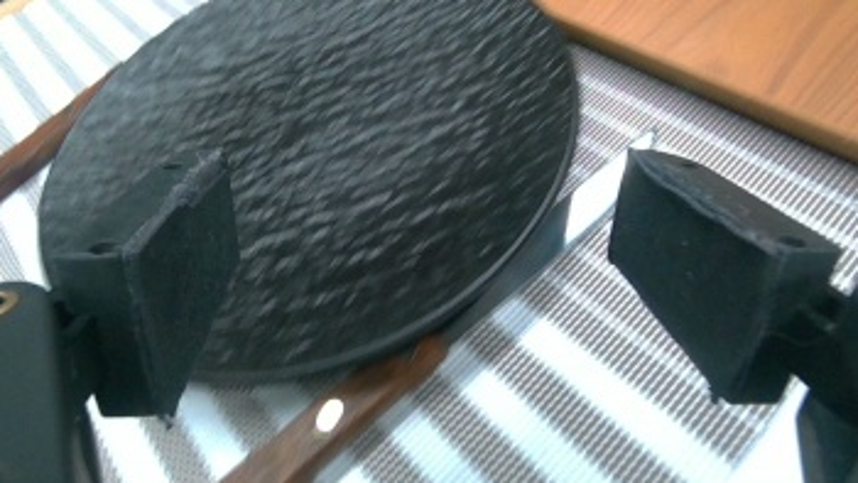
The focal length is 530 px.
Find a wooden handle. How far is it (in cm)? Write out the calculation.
Pixel: (280, 467)
Opposite edges: (305, 409), (338, 449)
Size in pixels = √((338 - 305)² + (449 - 409)²) = 52 px
Real size ≈ 1.4 cm
Distance from the camera = focal length · real size / size in pixels = 530 · 1.4 / 52 = 14.3 cm
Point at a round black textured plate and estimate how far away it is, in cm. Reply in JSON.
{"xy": [368, 74], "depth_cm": 22.4}
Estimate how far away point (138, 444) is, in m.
0.167
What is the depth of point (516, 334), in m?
0.159
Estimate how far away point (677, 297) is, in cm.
9.2
